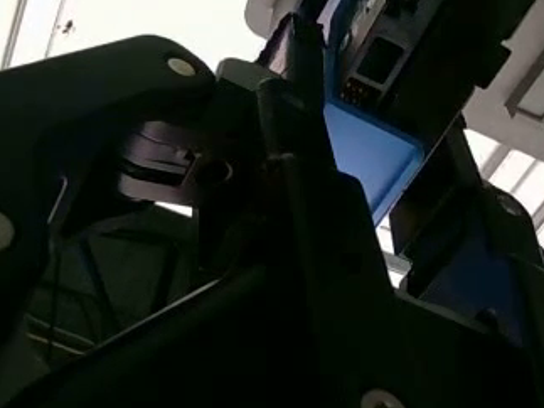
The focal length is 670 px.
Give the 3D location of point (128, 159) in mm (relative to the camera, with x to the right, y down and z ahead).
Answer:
(-23, -7, 109)

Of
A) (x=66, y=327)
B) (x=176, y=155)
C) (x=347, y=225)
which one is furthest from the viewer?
(x=66, y=327)

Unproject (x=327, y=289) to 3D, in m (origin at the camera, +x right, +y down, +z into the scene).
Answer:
(0.007, 0.010, 0.079)

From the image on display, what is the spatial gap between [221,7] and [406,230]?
0.540 feet

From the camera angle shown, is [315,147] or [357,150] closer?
[315,147]

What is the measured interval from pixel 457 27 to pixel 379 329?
65mm

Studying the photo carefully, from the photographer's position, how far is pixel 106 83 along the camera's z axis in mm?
99

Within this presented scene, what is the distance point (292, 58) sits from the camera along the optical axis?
13.2 centimetres

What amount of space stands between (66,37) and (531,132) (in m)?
0.20

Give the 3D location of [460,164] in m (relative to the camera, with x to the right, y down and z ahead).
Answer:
(0.039, -0.008, 0.134)

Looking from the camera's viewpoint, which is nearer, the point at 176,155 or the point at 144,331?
the point at 144,331

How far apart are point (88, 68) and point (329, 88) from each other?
0.05 m

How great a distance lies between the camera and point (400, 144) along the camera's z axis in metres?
0.13

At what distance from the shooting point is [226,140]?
11.1 centimetres

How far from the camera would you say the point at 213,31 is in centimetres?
27.7

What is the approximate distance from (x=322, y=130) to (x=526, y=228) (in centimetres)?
4.2

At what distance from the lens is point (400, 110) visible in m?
0.13

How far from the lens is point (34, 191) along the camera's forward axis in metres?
0.08

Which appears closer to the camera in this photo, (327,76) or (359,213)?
(359,213)

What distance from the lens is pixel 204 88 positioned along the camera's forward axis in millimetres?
110

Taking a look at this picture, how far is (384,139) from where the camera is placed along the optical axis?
127 millimetres

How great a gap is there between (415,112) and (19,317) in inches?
3.25

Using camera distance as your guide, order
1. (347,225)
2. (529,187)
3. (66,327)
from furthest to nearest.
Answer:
(66,327) > (529,187) > (347,225)
